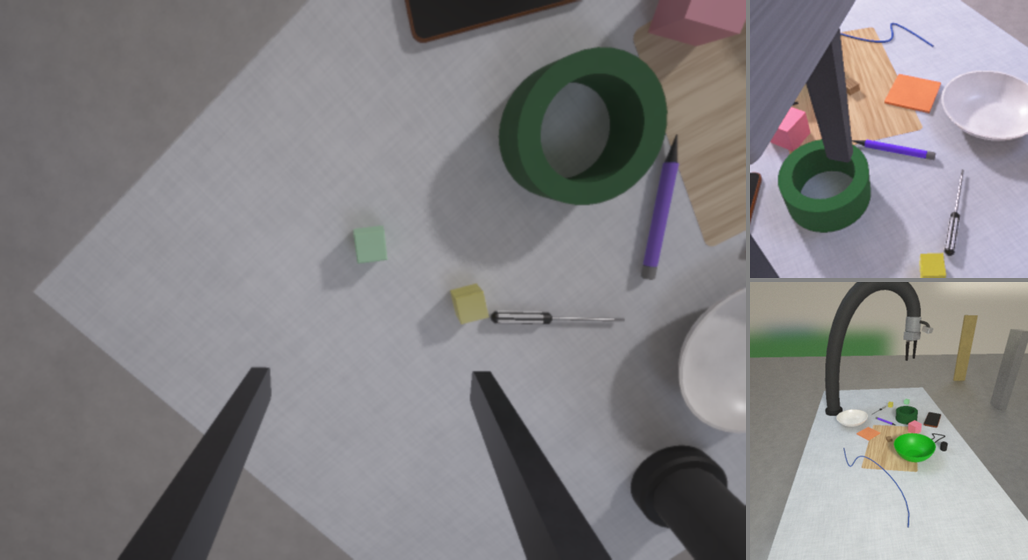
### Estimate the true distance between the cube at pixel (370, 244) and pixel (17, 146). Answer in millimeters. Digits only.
1008

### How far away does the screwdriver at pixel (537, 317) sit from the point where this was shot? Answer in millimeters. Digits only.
410

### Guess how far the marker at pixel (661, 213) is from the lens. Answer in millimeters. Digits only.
386

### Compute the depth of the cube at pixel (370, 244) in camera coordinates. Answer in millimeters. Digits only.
373

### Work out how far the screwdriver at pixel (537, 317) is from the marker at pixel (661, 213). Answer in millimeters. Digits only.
136

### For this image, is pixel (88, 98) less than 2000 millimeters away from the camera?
yes

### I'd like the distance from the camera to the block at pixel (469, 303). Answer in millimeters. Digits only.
390

